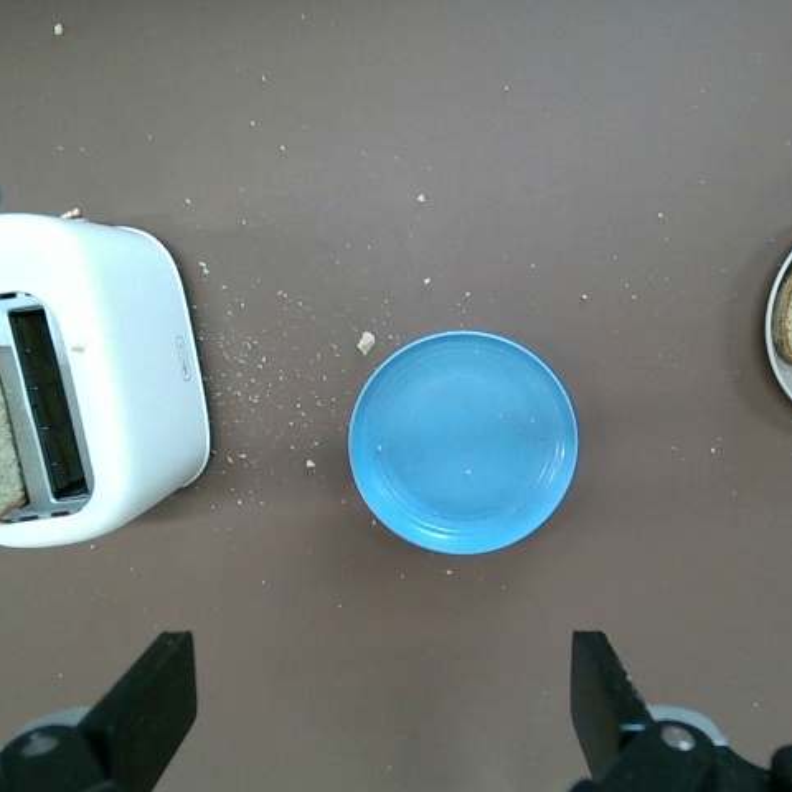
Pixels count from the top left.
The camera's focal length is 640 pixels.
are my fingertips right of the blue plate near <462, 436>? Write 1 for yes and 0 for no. 0
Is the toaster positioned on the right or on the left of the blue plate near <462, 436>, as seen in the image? left
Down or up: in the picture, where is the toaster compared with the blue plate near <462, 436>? up
